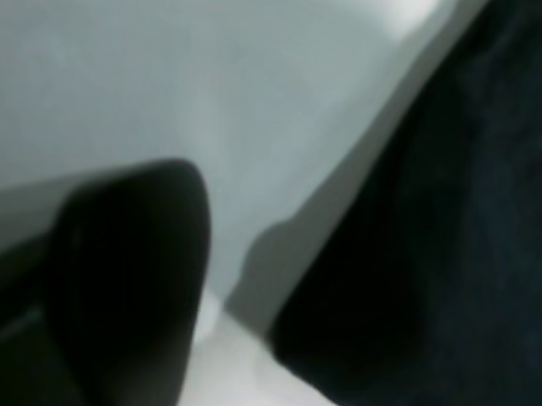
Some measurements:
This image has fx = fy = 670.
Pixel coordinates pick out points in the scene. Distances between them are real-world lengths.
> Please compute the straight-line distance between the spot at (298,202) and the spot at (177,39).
approximately 1.5 inches
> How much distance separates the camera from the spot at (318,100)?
approximately 5.7 inches
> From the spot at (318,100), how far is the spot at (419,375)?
approximately 2.5 inches
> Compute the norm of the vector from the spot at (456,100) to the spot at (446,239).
approximately 1.3 inches
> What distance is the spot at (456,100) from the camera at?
approximately 6.0 inches
